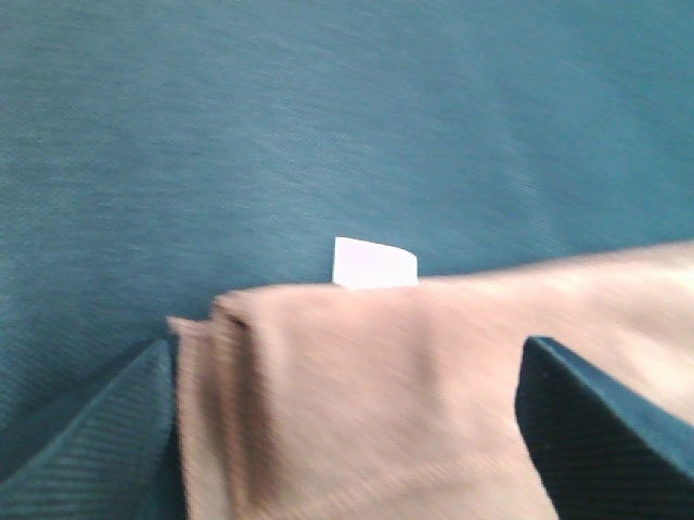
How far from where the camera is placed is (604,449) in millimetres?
87

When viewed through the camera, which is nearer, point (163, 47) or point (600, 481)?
point (600, 481)

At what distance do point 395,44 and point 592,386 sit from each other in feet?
0.69

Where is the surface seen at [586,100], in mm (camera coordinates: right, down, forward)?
(132, -75, 296)

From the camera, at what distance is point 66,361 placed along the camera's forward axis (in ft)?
0.51

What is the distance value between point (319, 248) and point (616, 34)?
0.26m

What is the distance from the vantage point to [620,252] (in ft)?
0.82

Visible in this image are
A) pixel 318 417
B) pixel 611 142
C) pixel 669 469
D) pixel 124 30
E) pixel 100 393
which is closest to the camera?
pixel 669 469

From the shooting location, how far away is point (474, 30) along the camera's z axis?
29.1 cm

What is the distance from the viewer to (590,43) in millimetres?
323

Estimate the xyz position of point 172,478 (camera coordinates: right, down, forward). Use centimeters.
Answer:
(-4.8, 6.8, 15.1)

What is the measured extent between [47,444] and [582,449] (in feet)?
0.28

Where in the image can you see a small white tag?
(373, 263)

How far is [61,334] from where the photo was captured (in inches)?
6.28

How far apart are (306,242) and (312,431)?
68 mm

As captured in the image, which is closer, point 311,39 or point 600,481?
point 600,481

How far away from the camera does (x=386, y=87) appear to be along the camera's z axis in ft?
0.82

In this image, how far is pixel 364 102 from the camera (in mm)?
240
